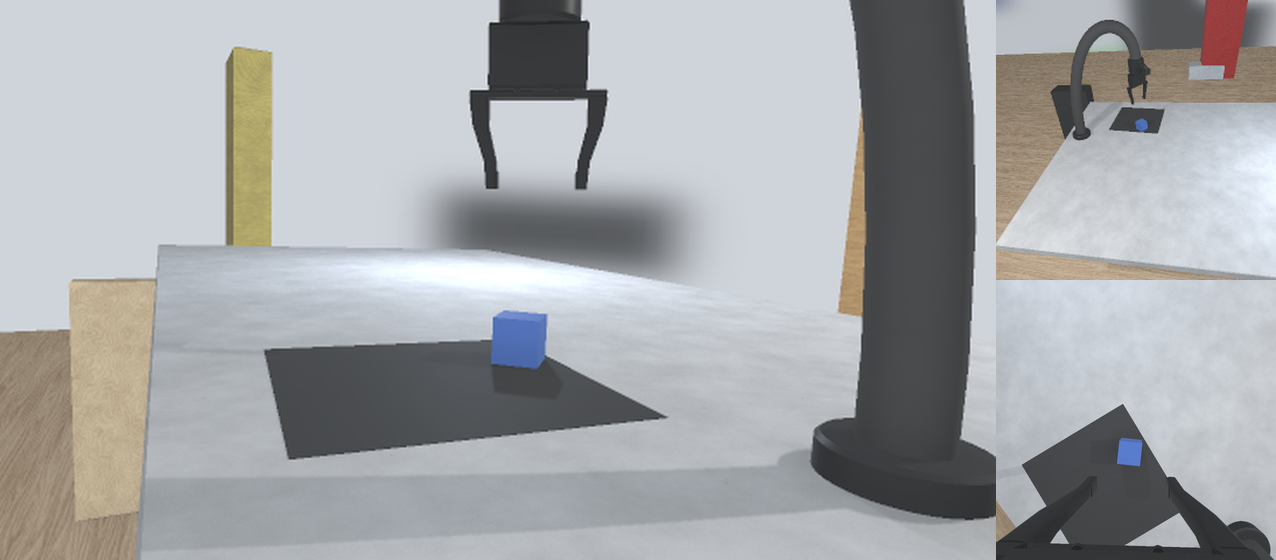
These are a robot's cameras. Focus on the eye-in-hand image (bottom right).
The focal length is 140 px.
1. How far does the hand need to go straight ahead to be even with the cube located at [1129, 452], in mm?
114
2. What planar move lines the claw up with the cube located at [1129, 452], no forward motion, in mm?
11 left and 0 up
